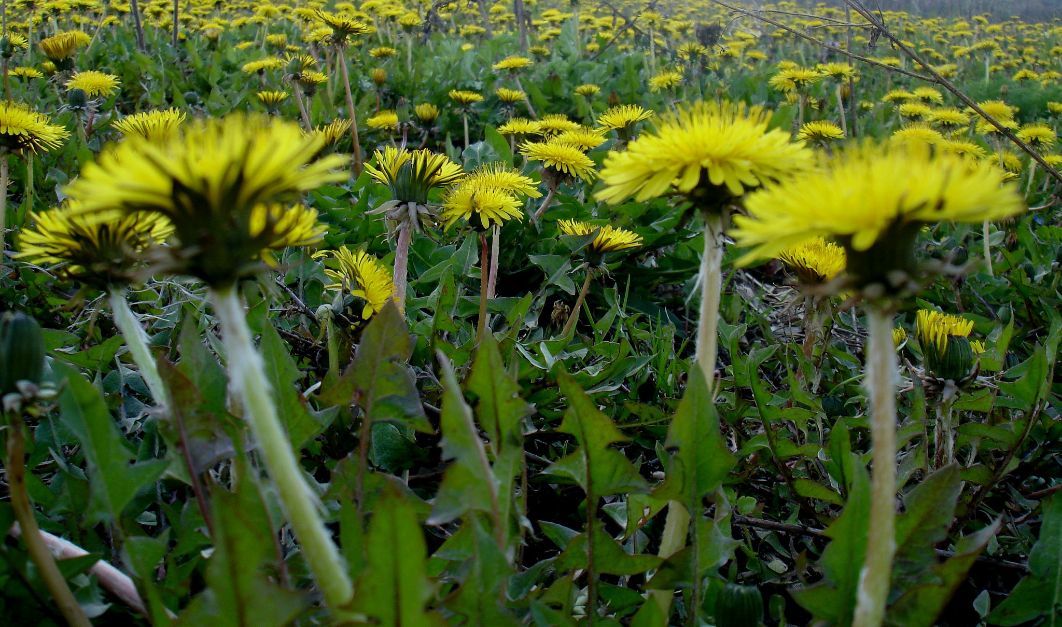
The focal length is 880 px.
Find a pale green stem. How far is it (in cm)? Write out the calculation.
Pixel: (280, 453)
Endpoints: (217, 290), (344, 615)
Span in pixels = √((344 - 217)² + (615 - 290)²) = 349 px
Physical span ≈ 5.6 cm
Distance from the camera = focal length · physical span / span in pixels = 880 · 5.6 / 349 = 14.1 cm
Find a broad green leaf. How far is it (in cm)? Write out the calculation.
Pixel: (466, 459)
Endpoints: (447, 359), (466, 523)
Span in pixels = √((466 - 447)² + (523 - 359)²) = 165 px
Physical span ≈ 3.3 cm
Distance from the camera = focal length · physical span / span in pixels = 880 · 3.3 / 165 = 17.6 cm
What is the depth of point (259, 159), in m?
0.133
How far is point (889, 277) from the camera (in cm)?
13.3
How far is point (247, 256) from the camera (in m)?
0.137
